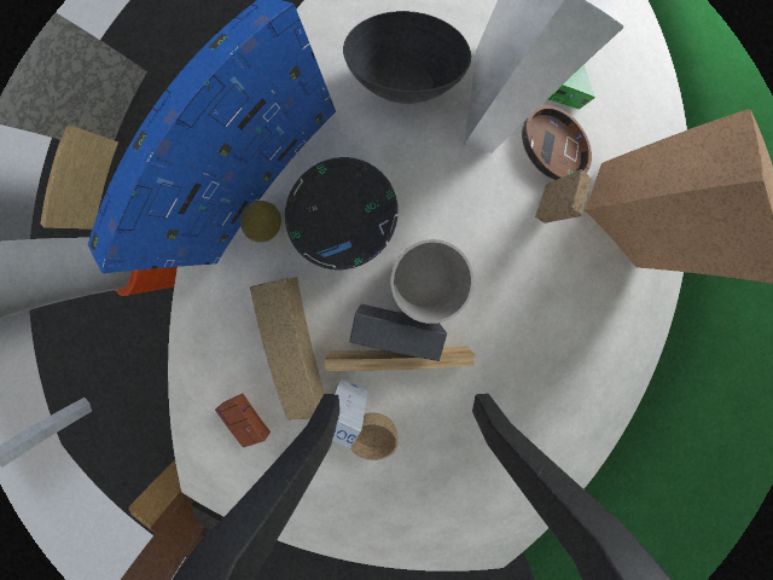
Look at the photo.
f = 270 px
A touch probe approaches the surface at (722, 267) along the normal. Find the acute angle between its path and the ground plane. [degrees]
about 0°

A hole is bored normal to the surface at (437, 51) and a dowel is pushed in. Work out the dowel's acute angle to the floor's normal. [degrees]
about 62°

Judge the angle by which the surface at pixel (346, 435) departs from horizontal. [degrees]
about 0°

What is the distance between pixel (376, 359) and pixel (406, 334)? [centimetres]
about 4.6 centimeters

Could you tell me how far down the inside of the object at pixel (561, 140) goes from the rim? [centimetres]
about 1.4 centimeters

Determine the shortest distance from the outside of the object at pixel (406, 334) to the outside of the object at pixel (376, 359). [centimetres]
about 0.4 centimeters

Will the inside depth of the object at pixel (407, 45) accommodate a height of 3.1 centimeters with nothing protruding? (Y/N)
Y

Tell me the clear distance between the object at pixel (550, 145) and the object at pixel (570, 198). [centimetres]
about 0.8 centimeters

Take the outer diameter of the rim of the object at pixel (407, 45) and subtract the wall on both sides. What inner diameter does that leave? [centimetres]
about 11.2 centimeters

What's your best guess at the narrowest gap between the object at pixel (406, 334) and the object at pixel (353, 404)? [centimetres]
about 5.6 centimeters

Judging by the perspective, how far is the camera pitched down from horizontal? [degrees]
about 83°

